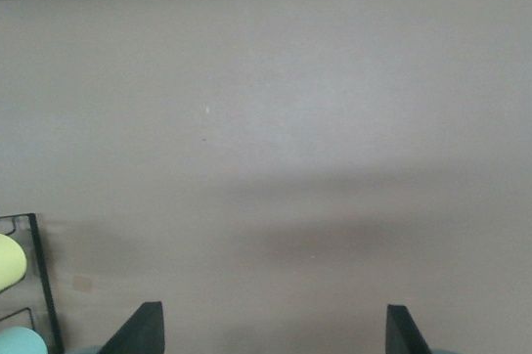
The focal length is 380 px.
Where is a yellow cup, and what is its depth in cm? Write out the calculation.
Location: (6, 255)
Edges: (7, 236), (7, 287)
Apparent size = 287 - 236 = 51 px
Actual size ~ 6.7 cm
Depth = focal length * actual size / apparent size = 380 * 6.7 / 51 = 49.9 cm
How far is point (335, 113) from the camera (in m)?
0.54
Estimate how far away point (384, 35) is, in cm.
52.5
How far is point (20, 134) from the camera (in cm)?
55.2
